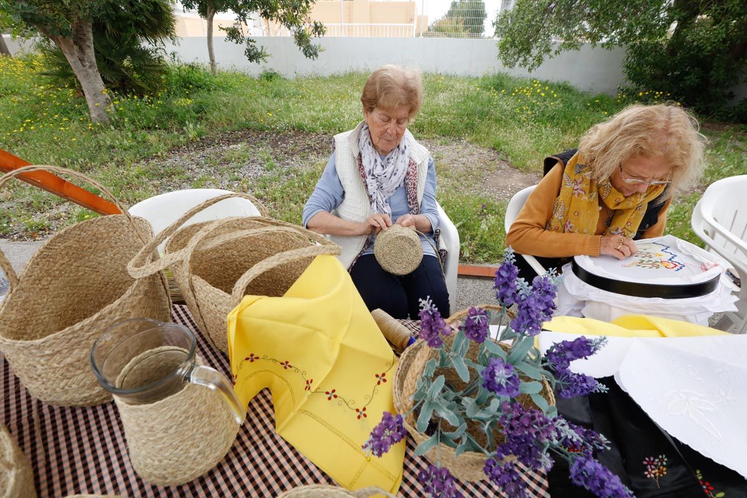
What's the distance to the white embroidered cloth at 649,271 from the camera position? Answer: Around 43 in.
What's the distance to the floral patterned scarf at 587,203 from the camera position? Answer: Around 50 in.
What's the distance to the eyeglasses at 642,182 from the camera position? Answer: Around 45 in.
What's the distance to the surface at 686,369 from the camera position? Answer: Around 28 in.
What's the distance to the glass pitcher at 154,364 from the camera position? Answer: Around 24 in.
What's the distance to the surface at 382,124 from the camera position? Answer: Around 53 in.
